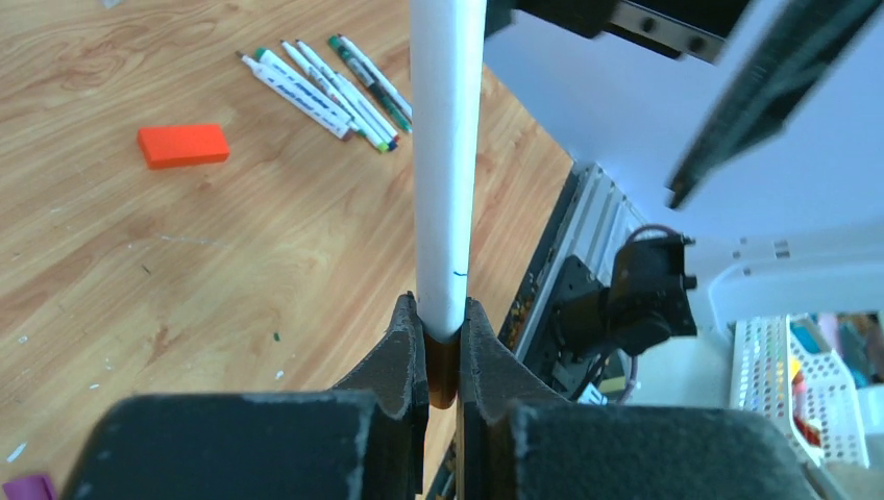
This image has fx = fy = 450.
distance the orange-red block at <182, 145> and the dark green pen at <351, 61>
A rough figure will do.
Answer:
0.20 m
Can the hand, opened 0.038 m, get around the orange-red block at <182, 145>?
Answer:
yes
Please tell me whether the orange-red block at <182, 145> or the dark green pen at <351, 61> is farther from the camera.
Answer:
the dark green pen
